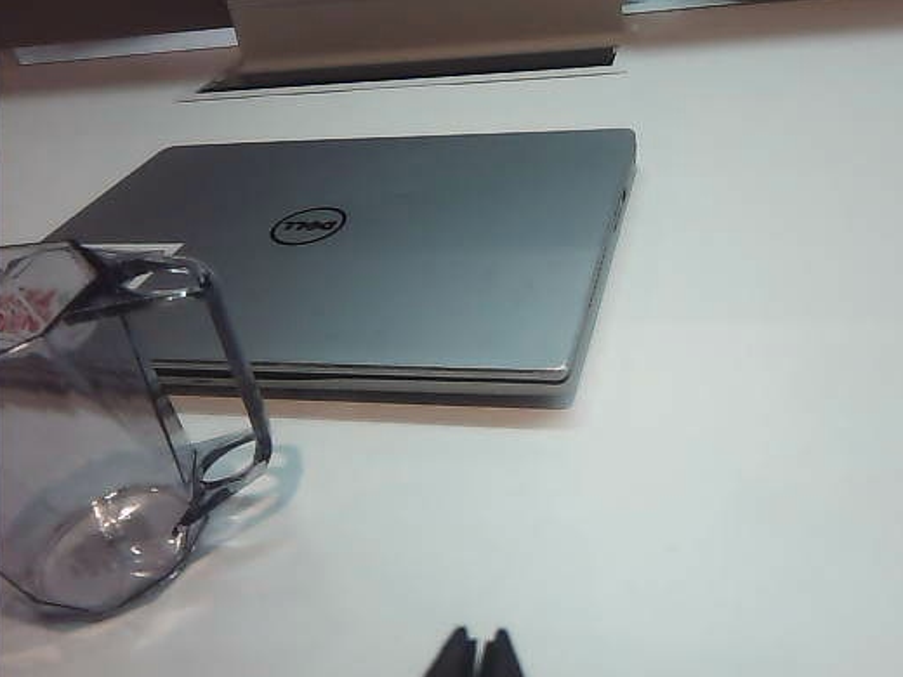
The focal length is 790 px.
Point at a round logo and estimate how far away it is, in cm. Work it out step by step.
Pixel: (309, 226)
Edges: (271, 235), (345, 216)
Size in pixels = √((345 - 271)² + (235 - 216)²) = 76 px
Physical size ≈ 4.0 cm
Distance = focal length × physical size / size in pixels = 790 × 4.0 / 76 = 41.6 cm
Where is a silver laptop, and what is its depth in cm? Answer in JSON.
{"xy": [426, 269], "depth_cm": 37.1}
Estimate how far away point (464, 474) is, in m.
0.289
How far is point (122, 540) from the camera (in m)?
0.267
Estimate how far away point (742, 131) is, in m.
0.497
